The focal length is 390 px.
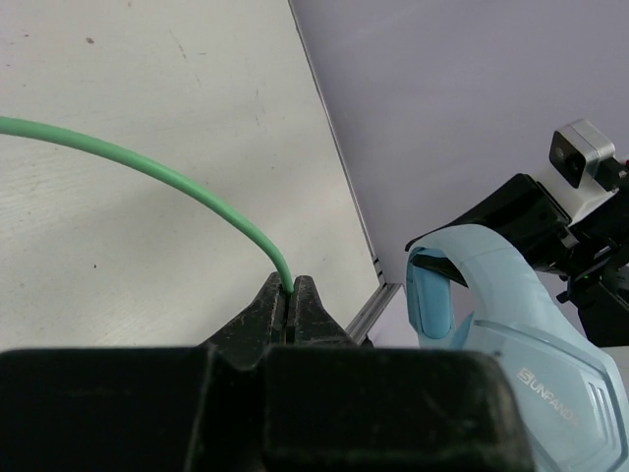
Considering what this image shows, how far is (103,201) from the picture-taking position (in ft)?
1.19

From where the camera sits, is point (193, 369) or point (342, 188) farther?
point (342, 188)

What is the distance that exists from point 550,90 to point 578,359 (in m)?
0.51

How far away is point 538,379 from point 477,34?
558mm

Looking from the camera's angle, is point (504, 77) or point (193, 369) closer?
point (193, 369)

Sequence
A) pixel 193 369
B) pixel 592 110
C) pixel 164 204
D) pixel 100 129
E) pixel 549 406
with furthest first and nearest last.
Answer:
pixel 592 110, pixel 164 204, pixel 100 129, pixel 549 406, pixel 193 369

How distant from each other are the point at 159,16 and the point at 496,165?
0.55 m

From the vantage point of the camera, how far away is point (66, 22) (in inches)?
13.98

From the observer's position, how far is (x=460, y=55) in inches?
23.97

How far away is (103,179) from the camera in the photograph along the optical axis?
0.37 meters

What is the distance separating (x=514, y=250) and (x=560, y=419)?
10.2 centimetres

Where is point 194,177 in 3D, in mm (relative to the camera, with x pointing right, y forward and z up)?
(-132, 450, 73)

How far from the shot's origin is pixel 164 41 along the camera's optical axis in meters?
0.44

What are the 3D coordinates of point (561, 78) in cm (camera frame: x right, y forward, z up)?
(37.3, 55.9, 23.7)

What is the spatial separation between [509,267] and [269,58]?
1.610ft

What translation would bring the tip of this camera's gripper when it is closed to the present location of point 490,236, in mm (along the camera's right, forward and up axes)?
(134, 119, 19)

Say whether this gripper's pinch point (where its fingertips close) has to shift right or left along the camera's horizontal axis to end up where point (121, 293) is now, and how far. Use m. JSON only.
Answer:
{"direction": "left", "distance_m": 0.172}

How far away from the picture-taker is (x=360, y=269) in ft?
2.39

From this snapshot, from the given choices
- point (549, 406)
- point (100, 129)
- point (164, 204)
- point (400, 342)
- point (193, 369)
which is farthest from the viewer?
point (400, 342)

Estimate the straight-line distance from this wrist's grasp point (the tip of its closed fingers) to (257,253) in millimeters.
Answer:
373

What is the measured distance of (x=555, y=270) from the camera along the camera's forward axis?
1.292ft

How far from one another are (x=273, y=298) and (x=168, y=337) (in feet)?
1.08

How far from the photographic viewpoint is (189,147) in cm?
45.0

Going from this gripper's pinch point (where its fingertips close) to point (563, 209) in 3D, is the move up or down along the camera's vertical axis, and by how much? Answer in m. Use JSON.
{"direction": "up", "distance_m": 0.042}

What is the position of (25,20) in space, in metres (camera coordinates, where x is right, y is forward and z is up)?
(-0.242, 0.328, 0.188)

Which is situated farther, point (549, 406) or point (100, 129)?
point (100, 129)

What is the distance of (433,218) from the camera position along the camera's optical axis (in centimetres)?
74.7
